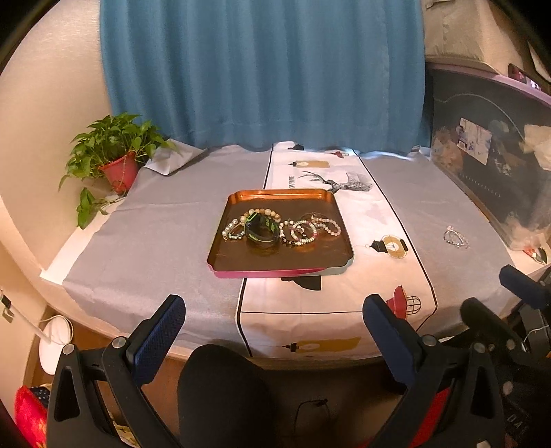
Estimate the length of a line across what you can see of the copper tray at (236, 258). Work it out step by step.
Physical size ≈ 26.2 cm
Opposite edges: (215, 235), (346, 231)
Apparent size = √((346 - 215)² + (235 - 231)²) = 131 px
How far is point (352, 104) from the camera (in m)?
0.598
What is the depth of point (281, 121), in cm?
73.1
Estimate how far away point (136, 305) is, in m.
0.308
